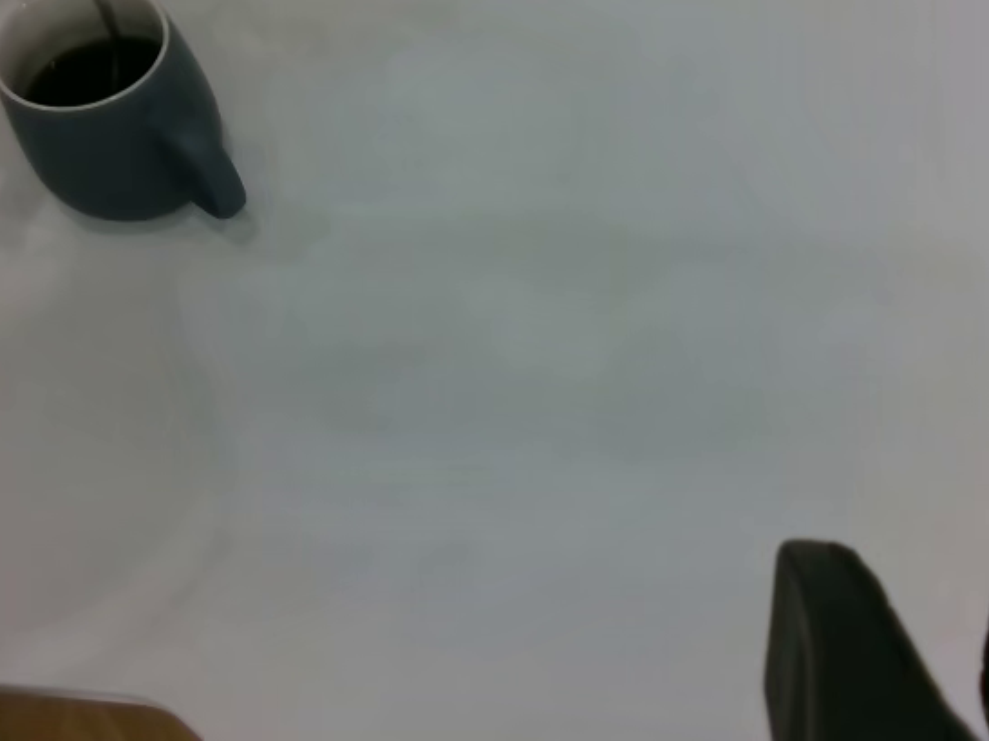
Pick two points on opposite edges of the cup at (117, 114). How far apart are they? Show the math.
Real size ≈ 9.6 cm
Edge pixels: (26, 154), (205, 77)
Size in the image = √((205 − 26)² + (154 − 77)²) = 195 px
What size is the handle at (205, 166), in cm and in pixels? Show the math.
Real size ≈ 5.9 cm
Edge pixels: (176, 115), (232, 214)
Size in the image = √((232 − 176)² + (214 − 115)²) = 114 px
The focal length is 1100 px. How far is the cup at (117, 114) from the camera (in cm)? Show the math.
Depth = focal length × real size ÷ size in the image = 1100 × 9.6 ÷ 195 = 54.2 cm
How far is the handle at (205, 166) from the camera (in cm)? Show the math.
Depth = focal length × real size ÷ size in the image = 1100 × 5.9 ÷ 114 = 56.9 cm
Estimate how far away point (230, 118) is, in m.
0.617
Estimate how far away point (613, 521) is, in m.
0.503
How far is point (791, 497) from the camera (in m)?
0.510
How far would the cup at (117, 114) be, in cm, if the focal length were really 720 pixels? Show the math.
Depth = focal length × real size ÷ size in the image = 720 × 9.6 ÷ 195 = 35.4 cm
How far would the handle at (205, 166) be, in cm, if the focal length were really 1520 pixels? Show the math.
Depth = focal length × real size ÷ size in the image = 1520 × 5.9 ÷ 114 = 78.7 cm
